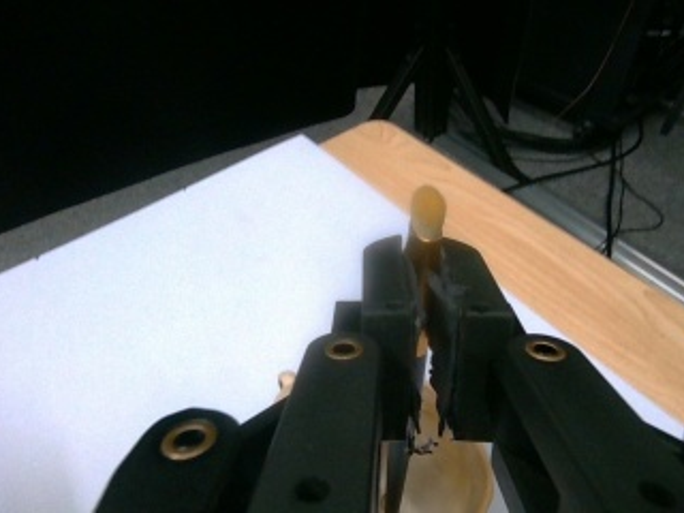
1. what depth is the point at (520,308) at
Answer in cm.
Looks like 30.1 centimeters.
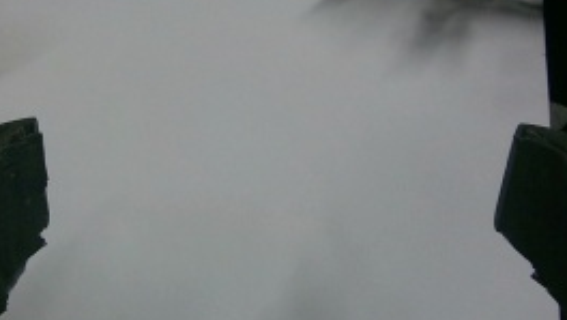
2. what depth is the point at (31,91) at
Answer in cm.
Looks like 24.0 centimeters.
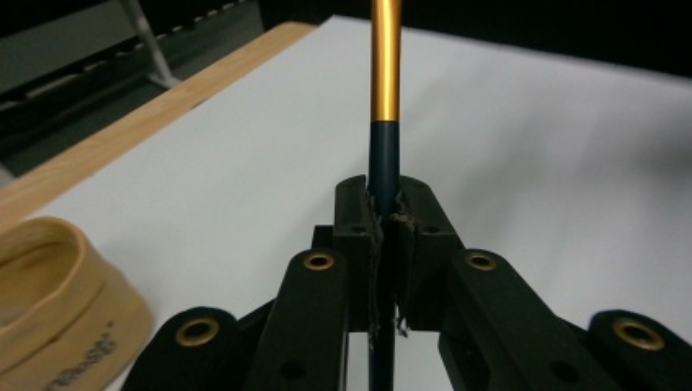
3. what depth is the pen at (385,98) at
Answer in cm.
Looks like 8.5 centimeters.
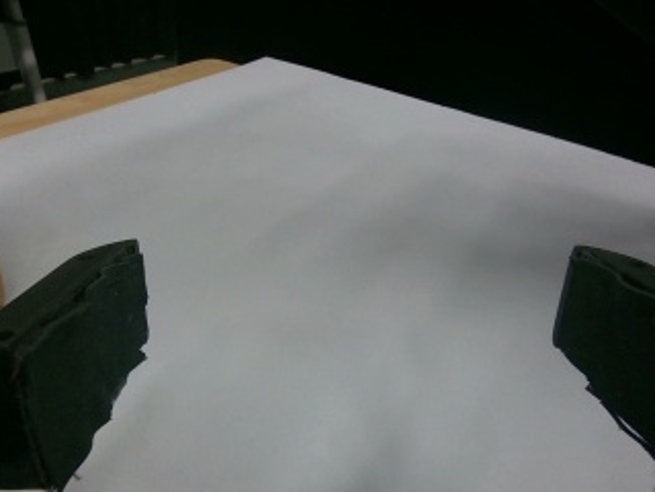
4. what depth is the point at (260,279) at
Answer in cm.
Looks like 25.3 centimeters.
